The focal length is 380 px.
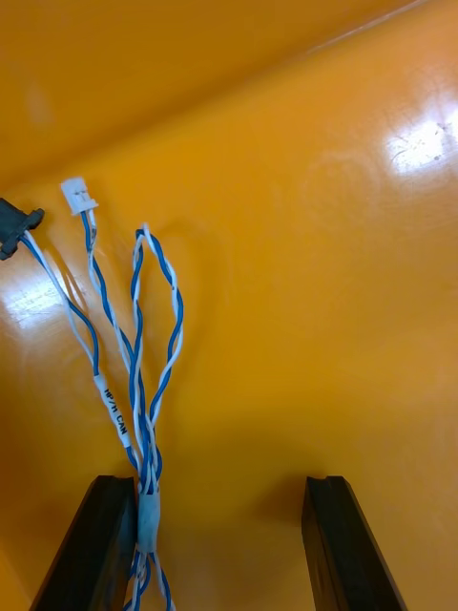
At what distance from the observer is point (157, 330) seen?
0.100 metres

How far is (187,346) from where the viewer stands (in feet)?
0.329

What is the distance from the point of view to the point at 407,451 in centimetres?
10.1

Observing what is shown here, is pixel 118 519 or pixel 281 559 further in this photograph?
pixel 281 559

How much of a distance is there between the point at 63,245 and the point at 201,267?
0.037 metres

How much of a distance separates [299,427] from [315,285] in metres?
0.038

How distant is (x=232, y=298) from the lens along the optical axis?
0.322 feet

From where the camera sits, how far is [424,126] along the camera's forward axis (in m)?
0.092

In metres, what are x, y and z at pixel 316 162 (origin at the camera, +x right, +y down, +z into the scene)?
(0.024, -0.036, 0.094)

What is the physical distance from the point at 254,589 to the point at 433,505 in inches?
2.21

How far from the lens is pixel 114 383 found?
10.2 centimetres

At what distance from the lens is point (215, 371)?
0.101m

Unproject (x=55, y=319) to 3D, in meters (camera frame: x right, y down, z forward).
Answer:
(-0.044, 0.004, 0.101)

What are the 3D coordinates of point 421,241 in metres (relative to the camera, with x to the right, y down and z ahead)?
(0.051, -0.016, 0.095)

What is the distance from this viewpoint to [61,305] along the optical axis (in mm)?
100

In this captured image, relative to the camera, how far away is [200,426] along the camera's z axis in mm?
103

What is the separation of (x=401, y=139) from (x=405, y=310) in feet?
0.140

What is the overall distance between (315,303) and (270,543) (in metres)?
0.070

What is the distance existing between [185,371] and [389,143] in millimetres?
78
